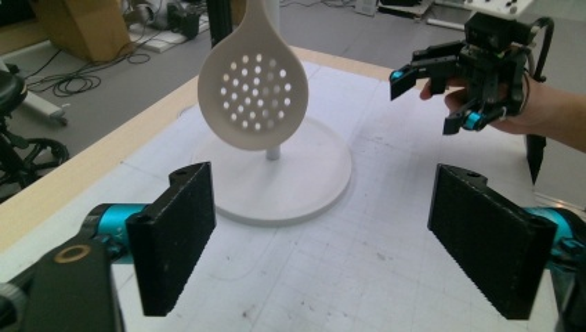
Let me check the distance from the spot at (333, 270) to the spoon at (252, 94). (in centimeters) 18.6
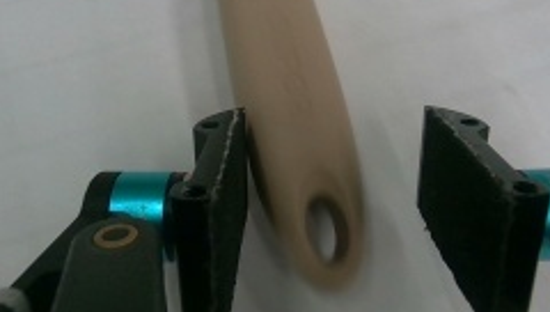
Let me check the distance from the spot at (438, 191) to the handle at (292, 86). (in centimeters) 3.5
